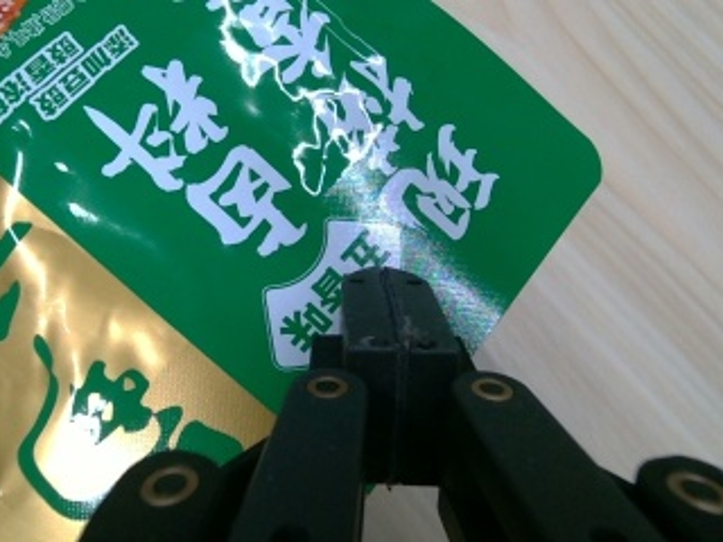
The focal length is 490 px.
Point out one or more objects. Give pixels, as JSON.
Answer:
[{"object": "bag", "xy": [227, 184]}]

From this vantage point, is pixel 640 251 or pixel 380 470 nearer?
pixel 380 470

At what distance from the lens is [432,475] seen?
8.1 cm

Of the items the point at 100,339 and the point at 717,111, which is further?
the point at 717,111

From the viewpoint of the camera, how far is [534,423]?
6.6cm

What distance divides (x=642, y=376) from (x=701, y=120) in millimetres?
83

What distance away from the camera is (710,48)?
0.537 ft

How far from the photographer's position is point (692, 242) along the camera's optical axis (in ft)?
0.493

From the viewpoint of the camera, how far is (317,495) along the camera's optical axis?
52 mm

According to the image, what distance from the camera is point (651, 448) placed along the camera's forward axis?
0.138m

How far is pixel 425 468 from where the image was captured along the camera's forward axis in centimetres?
8.1

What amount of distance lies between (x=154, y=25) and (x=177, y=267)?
6.9 cm

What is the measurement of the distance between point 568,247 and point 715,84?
76mm

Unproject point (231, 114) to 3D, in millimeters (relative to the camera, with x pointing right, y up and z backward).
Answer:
(-36, 43, -133)

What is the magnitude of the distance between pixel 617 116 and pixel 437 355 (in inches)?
4.66

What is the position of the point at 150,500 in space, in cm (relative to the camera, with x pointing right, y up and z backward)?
(-2.4, -2.6, -5.4)

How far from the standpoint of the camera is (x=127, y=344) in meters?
0.119

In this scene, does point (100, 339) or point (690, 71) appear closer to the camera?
point (100, 339)
